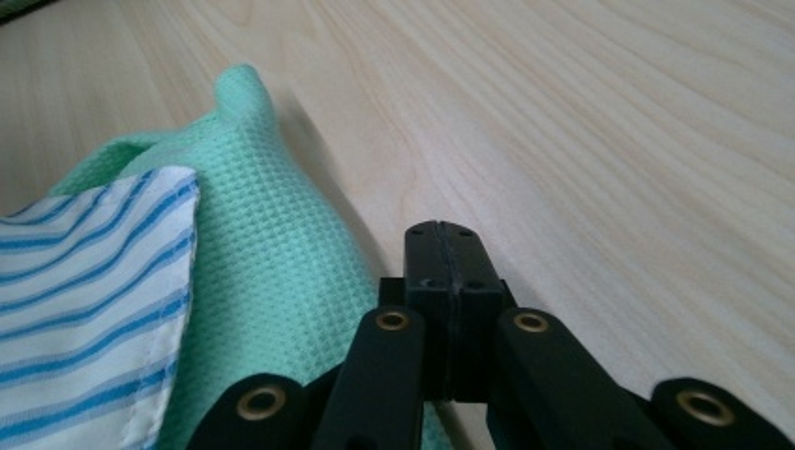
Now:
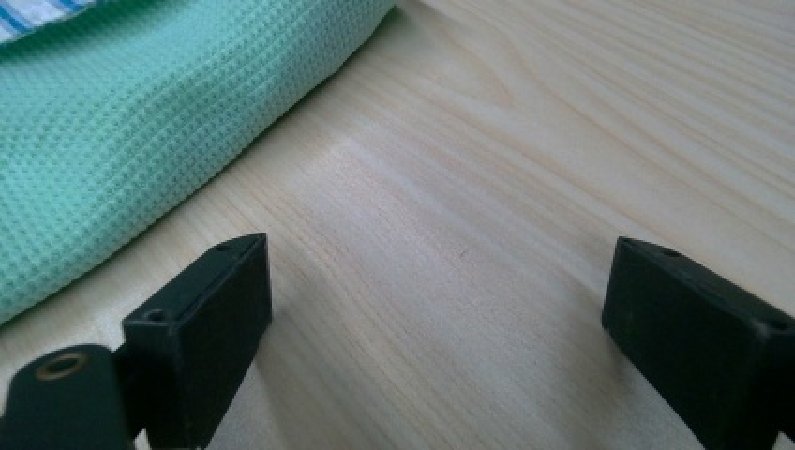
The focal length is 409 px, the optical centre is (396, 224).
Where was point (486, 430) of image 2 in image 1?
out of view
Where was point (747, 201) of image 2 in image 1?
out of view
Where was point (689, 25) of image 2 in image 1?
out of view
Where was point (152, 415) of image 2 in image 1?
on the gripper
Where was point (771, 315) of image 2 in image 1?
on the gripper
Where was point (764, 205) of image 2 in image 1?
out of view
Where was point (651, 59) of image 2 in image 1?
out of view
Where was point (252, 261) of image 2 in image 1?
on the gripper
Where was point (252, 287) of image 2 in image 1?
on the gripper
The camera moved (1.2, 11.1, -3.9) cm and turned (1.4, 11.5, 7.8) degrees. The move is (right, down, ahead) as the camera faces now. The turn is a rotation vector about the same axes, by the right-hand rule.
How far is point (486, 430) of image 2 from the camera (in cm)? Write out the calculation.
Match in image 1: out of view, so can't triangulate
Estimated depth ≈ 9.1 cm
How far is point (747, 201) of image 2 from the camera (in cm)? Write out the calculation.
Match in image 1: out of view, so can't triangulate
Estimated depth ≈ 12.0 cm
